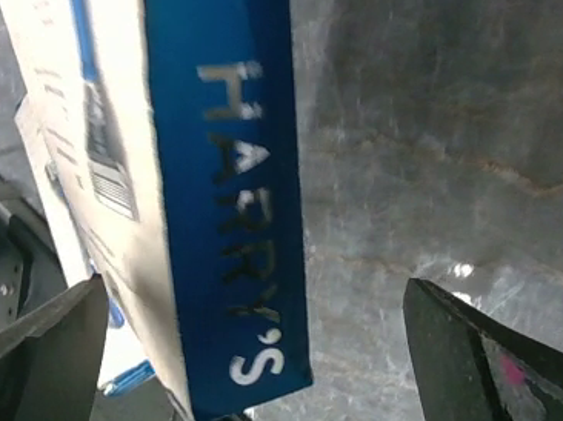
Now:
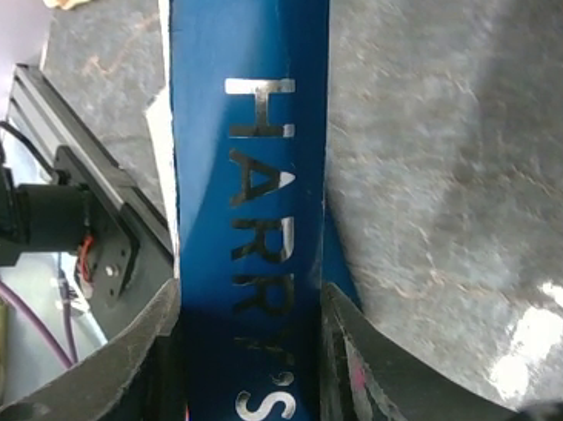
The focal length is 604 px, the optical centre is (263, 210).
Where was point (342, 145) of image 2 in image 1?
hidden
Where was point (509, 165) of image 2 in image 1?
[371, 129]
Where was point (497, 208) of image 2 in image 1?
[364, 174]
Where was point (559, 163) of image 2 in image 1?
[415, 122]
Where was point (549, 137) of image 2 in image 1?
[404, 97]
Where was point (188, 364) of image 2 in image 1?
moved
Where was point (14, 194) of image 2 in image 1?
out of view
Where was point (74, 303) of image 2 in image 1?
out of view
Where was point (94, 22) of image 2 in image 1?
out of view
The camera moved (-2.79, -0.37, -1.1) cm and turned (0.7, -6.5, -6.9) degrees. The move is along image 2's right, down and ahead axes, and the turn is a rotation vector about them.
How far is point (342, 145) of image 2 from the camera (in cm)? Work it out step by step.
In image 1: hidden, so can't triangulate
Depth ≈ 32.4 cm
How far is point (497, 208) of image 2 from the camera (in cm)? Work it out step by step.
In image 1: (364, 174)
Lens distortion: small
Without the rotation = (364, 174) rotated by (-0.7, 6.5, 6.9) degrees = (439, 197)
Shift in x = 439 - 497 = -58 px
Pixels from centre = 439 - 263 = 176 px
Depth = (focal length * move right - pixels from centre * move ahead) / shift = (604 * (-2.79) - 176 * (-1.1)) / (-58) = (-1685.16 - (-193.6)) / (-58) = -1491.56 / (-58) = 25.7 cm
